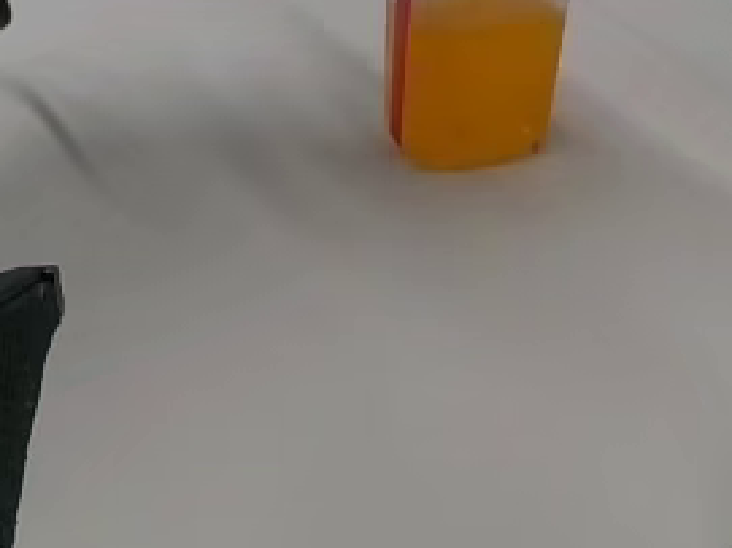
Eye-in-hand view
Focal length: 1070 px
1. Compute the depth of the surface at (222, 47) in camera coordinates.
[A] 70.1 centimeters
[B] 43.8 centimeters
[B]
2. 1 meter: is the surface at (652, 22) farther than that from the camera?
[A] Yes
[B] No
[B]
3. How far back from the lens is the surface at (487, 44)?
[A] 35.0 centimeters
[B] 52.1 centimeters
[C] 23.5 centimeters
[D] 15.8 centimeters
[A]
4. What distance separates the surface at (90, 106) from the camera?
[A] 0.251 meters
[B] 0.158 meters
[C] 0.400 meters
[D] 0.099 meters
[C]
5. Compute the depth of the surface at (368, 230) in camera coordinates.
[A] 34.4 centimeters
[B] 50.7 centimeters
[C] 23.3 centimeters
[A]
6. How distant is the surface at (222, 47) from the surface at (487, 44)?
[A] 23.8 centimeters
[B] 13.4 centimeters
[B]
